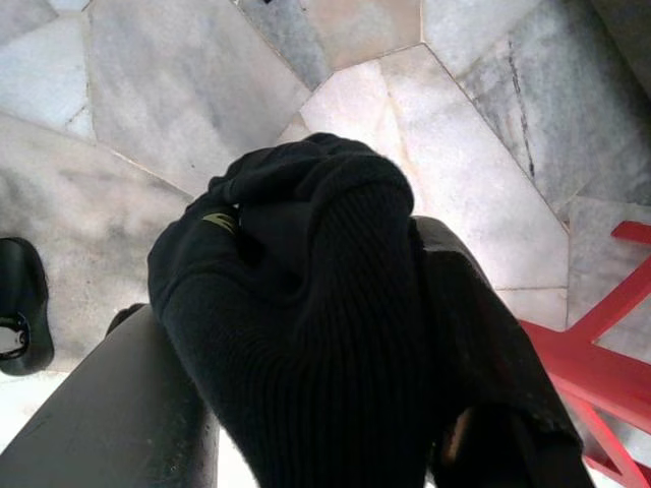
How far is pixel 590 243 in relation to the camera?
0.738 m

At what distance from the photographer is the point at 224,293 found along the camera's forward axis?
68mm

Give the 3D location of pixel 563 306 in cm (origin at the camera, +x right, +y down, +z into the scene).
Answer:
(42.4, 12.3, 73.8)

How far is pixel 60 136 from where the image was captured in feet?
1.914

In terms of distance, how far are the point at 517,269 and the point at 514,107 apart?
0.276m

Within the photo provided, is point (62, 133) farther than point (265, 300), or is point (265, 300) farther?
point (62, 133)

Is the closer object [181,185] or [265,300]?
[265,300]

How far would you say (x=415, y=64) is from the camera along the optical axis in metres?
0.657

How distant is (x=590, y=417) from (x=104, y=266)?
754 mm

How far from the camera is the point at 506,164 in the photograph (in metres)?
0.696

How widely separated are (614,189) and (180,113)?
74.7cm

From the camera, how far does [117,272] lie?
0.606m

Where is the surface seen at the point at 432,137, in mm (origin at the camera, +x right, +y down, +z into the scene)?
(173, -163, 671)

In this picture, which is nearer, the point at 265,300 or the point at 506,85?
the point at 265,300

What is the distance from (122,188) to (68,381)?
1.882 feet

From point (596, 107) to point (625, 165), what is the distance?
0.118 m

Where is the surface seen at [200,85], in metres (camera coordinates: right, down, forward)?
(-0.184, -0.223, 0.605)

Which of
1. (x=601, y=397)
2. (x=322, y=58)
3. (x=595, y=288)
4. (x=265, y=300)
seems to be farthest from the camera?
(x=595, y=288)

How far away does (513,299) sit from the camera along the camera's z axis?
0.717 m

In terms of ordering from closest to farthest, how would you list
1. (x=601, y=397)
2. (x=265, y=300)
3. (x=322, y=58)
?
(x=265, y=300) → (x=601, y=397) → (x=322, y=58)

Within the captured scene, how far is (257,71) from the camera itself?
0.617 metres

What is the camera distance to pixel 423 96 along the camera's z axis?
66.3 centimetres

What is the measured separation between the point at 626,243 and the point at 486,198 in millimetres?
288
